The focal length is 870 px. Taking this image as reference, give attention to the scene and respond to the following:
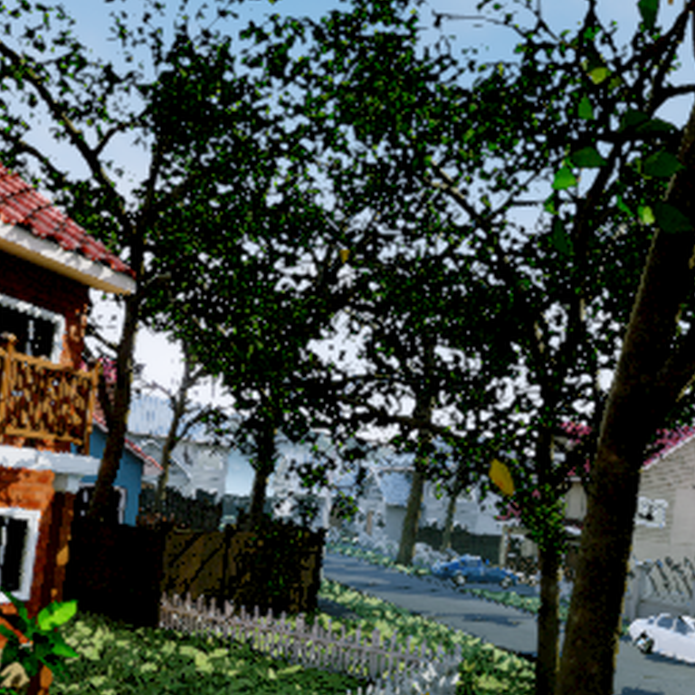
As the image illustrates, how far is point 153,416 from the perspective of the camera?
7100 cm

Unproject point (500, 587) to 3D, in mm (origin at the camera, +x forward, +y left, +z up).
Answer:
(43363, -7958, -12633)

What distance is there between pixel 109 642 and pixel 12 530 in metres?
4.42

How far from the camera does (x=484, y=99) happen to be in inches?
412

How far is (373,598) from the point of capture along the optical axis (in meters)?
32.0

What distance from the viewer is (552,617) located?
1825 centimetres

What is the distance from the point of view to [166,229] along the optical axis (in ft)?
48.2

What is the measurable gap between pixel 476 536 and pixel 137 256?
1675 inches

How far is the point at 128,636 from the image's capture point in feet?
56.8

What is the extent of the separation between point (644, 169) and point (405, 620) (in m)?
25.9

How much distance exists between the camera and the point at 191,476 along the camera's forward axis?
6645 centimetres

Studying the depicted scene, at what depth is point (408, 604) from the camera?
32.5 m

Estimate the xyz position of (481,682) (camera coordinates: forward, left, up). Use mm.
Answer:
(18213, -2982, -7487)

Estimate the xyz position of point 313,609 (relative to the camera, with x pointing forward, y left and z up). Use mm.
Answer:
(25890, 1046, -8216)

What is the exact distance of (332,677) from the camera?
16.6 meters
